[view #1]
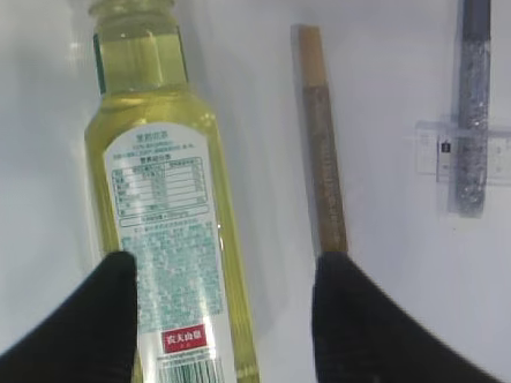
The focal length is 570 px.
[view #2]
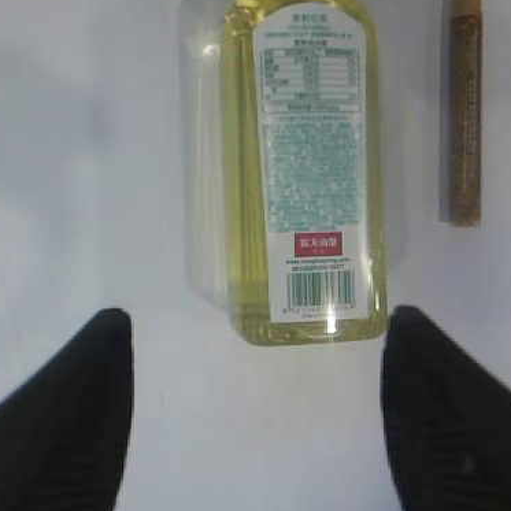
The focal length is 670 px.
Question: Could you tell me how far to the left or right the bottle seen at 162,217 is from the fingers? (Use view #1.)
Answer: Left: 2.5 cm

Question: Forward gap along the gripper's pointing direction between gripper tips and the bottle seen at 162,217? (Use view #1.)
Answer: 10.2 cm

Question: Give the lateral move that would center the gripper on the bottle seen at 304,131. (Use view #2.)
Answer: Right: 1.8 cm

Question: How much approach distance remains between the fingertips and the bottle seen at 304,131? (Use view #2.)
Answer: 13.4 cm

